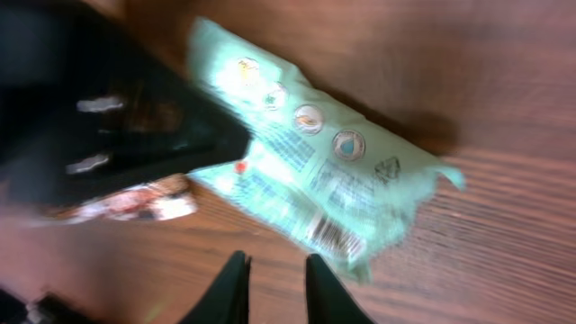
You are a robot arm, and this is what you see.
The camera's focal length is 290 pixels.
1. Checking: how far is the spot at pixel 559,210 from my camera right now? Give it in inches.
Roughly 4.5 inches.
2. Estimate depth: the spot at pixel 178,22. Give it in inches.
Looks like 6.4 inches.
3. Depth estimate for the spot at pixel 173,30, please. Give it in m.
Close to 0.165 metres.
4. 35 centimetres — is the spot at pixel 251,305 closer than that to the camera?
Yes
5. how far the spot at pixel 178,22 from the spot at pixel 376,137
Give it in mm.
Close to 126 millimetres.
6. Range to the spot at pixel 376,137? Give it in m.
It's roughly 0.118 metres from the lens.
